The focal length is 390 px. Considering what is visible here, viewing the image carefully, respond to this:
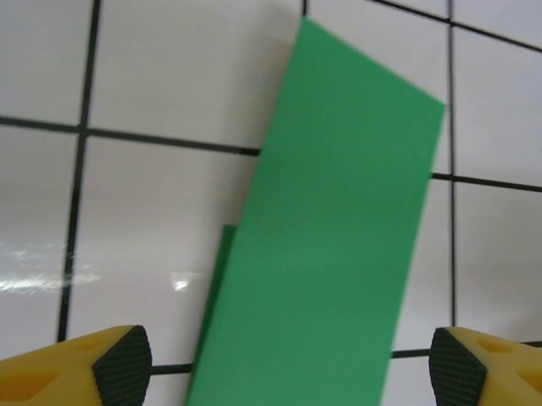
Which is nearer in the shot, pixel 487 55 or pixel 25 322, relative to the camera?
pixel 25 322

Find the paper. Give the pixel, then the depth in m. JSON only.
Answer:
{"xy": [316, 258], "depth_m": 0.197}

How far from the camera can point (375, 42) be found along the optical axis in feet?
0.728

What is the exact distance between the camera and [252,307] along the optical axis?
0.603 feet

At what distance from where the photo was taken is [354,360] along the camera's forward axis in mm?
198

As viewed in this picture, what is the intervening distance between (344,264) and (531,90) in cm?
18.8

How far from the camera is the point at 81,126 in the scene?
0.169m

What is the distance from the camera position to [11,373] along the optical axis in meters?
0.071

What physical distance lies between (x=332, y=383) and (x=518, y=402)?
0.147 meters

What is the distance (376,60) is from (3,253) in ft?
0.670

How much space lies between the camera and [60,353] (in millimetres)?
77

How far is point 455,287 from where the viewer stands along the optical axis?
22.4 centimetres

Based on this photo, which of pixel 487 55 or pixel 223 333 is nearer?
pixel 223 333

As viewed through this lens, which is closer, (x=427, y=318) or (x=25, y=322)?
(x=25, y=322)

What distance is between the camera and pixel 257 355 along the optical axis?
183 mm

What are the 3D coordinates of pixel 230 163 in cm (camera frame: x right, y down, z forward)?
(-1.9, -1.9, 18.8)

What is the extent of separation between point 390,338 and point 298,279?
0.204 feet

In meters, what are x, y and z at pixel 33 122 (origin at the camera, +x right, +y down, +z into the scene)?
(-0.098, -0.033, 0.163)
